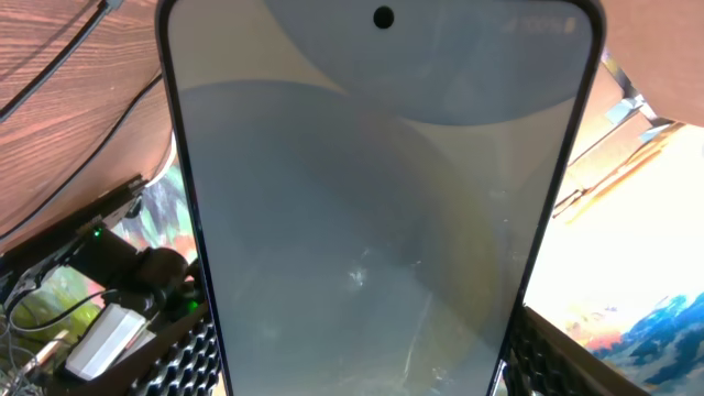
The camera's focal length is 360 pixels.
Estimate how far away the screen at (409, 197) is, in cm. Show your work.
Real span ≈ 7.7 cm
Endpoints: (187, 197), (554, 197)
Span in pixels = 554 - 187 = 367 px
Depth = focal length * real span / span in pixels = 360 * 7.7 / 367 = 7.6 cm
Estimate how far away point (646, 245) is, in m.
1.055
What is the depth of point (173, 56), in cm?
6.4
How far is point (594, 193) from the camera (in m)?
1.001
